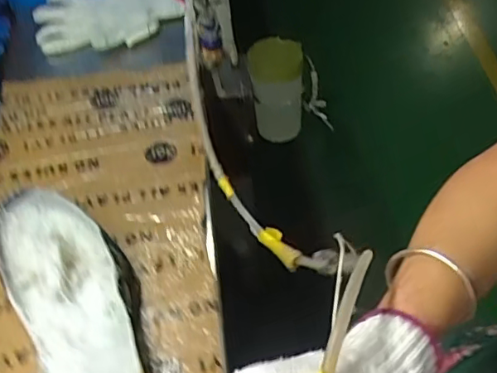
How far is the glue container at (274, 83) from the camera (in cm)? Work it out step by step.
Opposite edges: (274, 36), (274, 143)
Real size ≈ 15.3 cm
Size in the image = 143 - 36 = 107 px
Focal length ≈ 570 px
Distance from the camera = focal length * real size / size in the image = 570 * 15.3 / 107 = 81.5 cm
